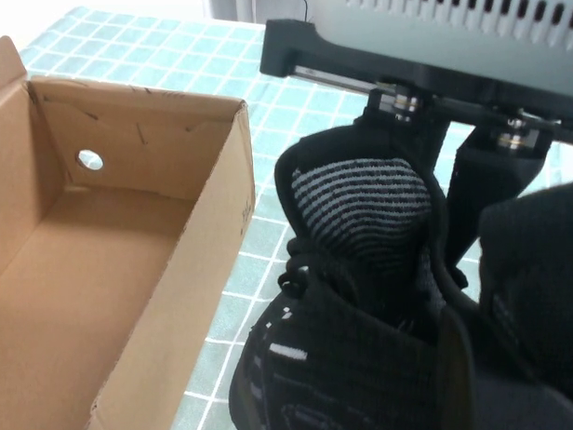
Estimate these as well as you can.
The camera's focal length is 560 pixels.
Operator: The box at (201, 223) — depth?
Robot: 39.5cm.
Operator: Are the camera and the spot at (7, 302) separated by more than 80cm?
Robot: No.
Operator: Find the distance between the spot at (184, 119) and the camera.
Robot: 49.5cm.
